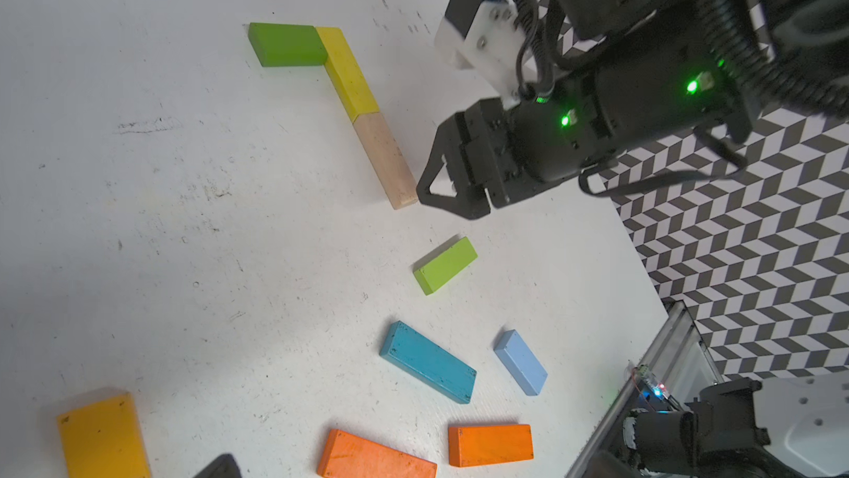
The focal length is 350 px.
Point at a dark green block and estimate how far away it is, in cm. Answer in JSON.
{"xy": [287, 44], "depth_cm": 31.3}
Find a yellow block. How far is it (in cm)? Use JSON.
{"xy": [348, 73], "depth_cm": 34.4}
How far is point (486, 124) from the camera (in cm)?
22.4
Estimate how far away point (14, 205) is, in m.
0.198
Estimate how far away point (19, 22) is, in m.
0.225
